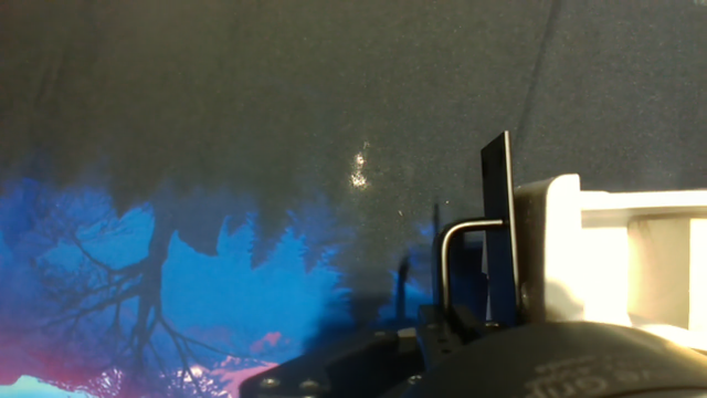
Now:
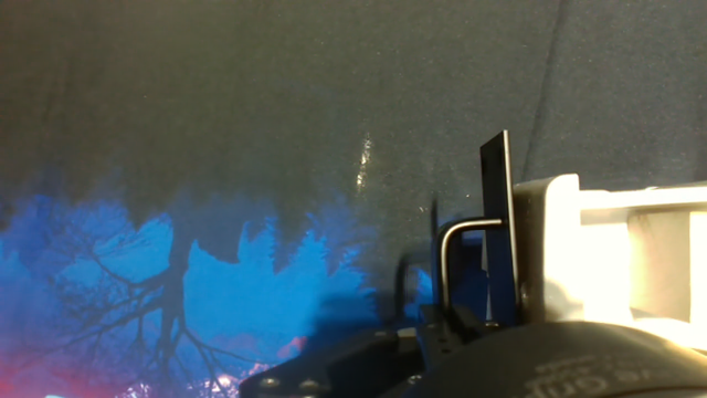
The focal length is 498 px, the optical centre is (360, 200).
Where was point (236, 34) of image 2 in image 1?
[228, 31]
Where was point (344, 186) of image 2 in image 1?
[326, 186]
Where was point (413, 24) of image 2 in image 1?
[403, 31]
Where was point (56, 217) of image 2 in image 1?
[42, 201]
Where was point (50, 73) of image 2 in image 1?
[44, 60]
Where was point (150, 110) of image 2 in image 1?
[140, 101]
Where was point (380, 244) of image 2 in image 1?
[358, 246]
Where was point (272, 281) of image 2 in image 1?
[249, 276]
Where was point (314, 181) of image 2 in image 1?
[296, 180]
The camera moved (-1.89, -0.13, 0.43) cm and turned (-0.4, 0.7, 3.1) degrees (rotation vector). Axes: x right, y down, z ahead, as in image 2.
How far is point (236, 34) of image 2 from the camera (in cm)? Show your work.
Same point in image 1: (228, 31)
Lens distortion: small
Corrected for the turn = (228, 31) rotated by (0.4, -0.7, -3.1) degrees = (212, 34)
Shift in x = 212 - 236 = -24 px
Pixels from centre = 212 - 360 = -148 px
Depth = (focal length * move right - pixels from centre * move ahead) / shift = (498 * (-1.89) - (-148) * 0.43) / (-24) = (-941.22 - (-63.64)) / (-24) = -877.58 / (-24) = 36.6 cm
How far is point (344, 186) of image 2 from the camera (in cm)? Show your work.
Same point in image 1: (326, 186)
Lens distortion: small
Corrected for the turn = (326, 186) rotated by (0.4, -0.7, -3.1) degrees = (319, 185)
Shift in x = 319 - 344 = -25 px
Pixels from centre = 319 - 360 = -41 px
Depth = (focal length * move right - pixels from centre * move ahead) / shift = (498 * (-1.89) - (-41) * 0.43) / (-25) = (-941.22 - (-17.63)) / (-25) = -923.59 / (-25) = 36.9 cm
